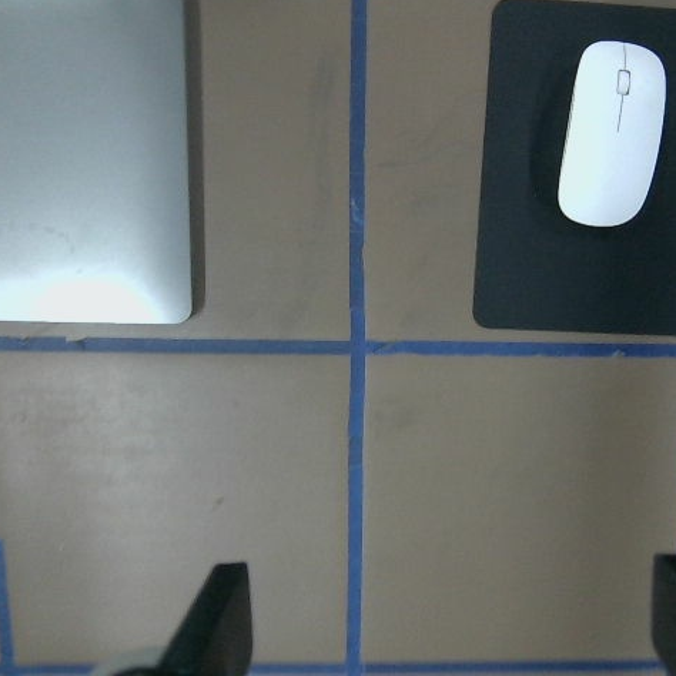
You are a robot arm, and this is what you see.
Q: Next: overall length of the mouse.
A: 111 mm.
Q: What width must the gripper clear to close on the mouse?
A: 58 mm.
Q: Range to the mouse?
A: 401 mm.
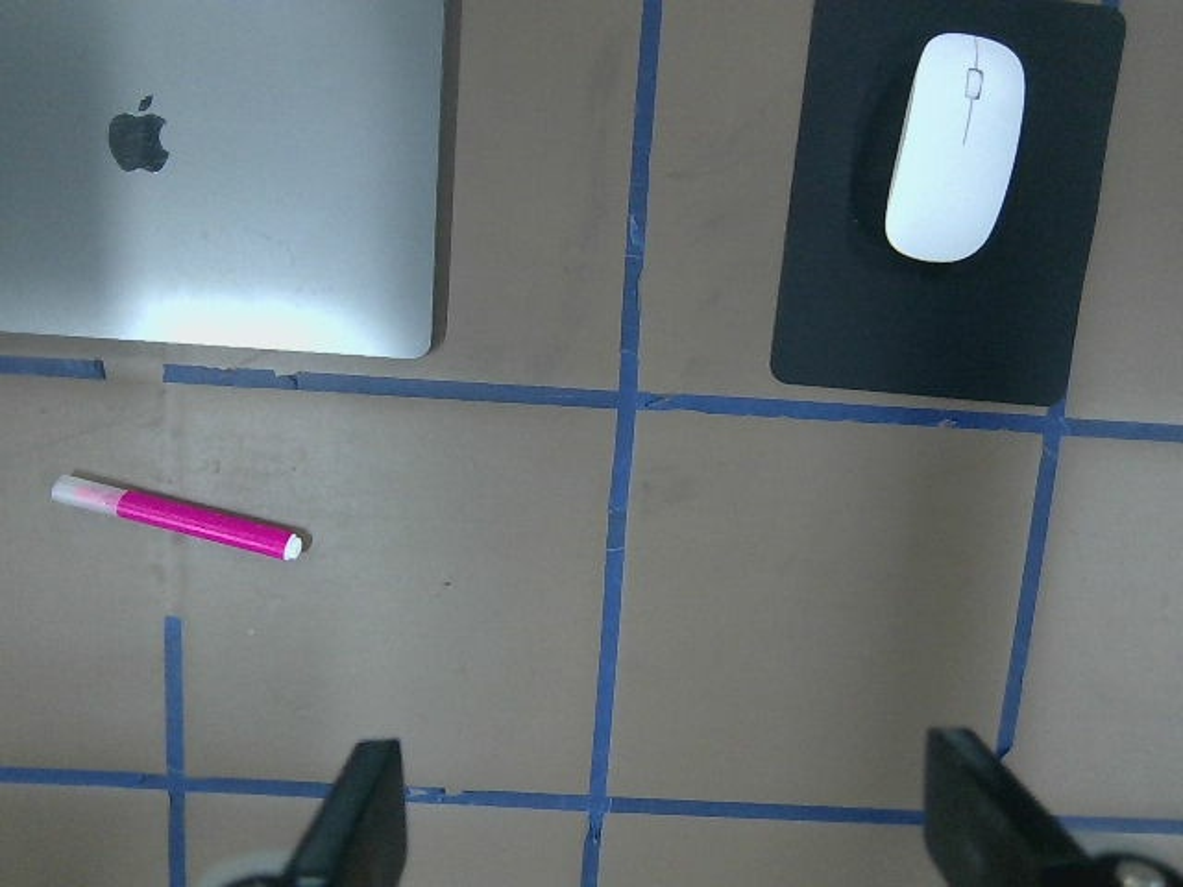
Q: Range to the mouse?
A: 425 mm.
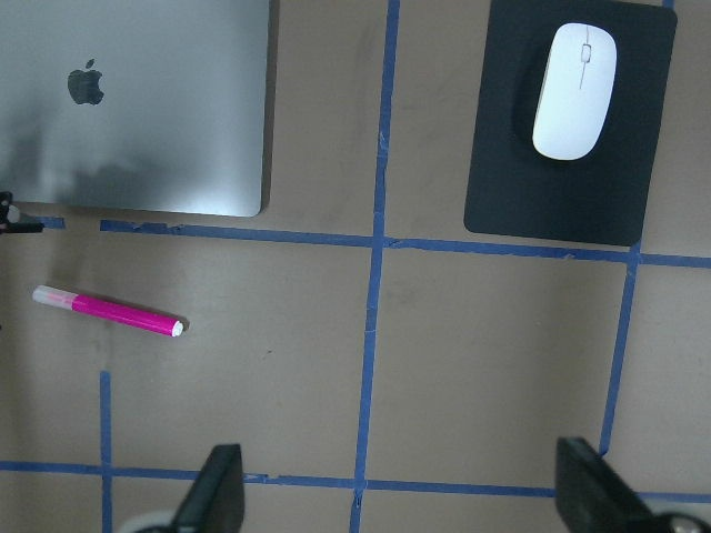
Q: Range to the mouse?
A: 426 mm.
